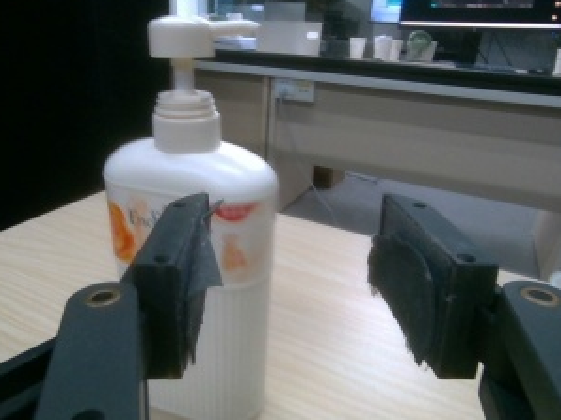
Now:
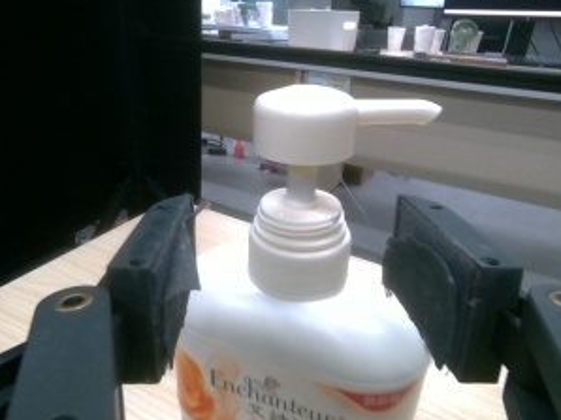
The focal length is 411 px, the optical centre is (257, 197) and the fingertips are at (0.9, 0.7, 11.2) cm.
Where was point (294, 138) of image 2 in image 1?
[168, 40]
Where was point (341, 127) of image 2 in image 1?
[197, 34]
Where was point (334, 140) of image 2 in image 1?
[194, 42]
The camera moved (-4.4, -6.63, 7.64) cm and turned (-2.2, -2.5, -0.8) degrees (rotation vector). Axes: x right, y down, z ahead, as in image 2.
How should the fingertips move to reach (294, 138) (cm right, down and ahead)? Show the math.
Match in image 1: (168, 40)
Lens distortion: small
Corrected for the turn = (168, 40) rotated by (2.2, 2.5, 0.8) degrees = (188, 22)
Disparity in y = 22 − 138 = -116 px
Pixels from centre = 22 − 197 = -175 px
Depth = (focal length × move down − pixels from centre × move ahead) / disparity = (411 × (-6.63) − (-175) × 7.64) / (-116) = (-2724.93 − (-1337)) / (-116) = -1387.93 / (-116) = 12.0 cm
Right of the camera = (x − centre x) × depth / focal length = (294 − 257) × 12.0 / 411 = 1.1 cm
Down from the camera = (y − centre y) × depth / focal length = (138 − 197) × 12.0 / 411 = -1.7 cm
From the fingertips = (right, down, depth) − fingertips = (1.1, -1.7, 12.0) − (0.9, 0.7, 11.2) = (0.2, -2.4, 0.8) cm
Between the fingers? no
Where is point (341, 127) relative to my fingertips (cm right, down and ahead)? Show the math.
Match in image 1: (197, 34)
Lens distortion: small
Corrected for the turn = (197, 34) rotated by (2.2, 2.5, 0.8) degrees = (217, 16)
Disparity in x = 217 − 341 = -124 px
Pixels from centre = 217 − 257 = -40 px
Depth = (focal length × move right − pixels from centre × move ahead) / disparity = (411 × (-4.4) − (-40) × 7.64) / (-124) = (-1808.4 − (-305.6)) / (-124) = -1502.8 / (-124) = 12.1 cm
Right of the camera = (x − centre x) × depth / focal length = (341 − 257) × 12.1 / 411 = 2.5 cm
Down from the camera = (y − centre y) × depth / focal length = (127 − 197) × 12.1 / 411 = -2.1 cm
From the fingertips = (right, down, depth) − fingertips = (2.5, -2.1, 12.1) − (0.9, 0.7, 11.2) = (1.6, -2.8, 0.9) cm
Between the fingers? no
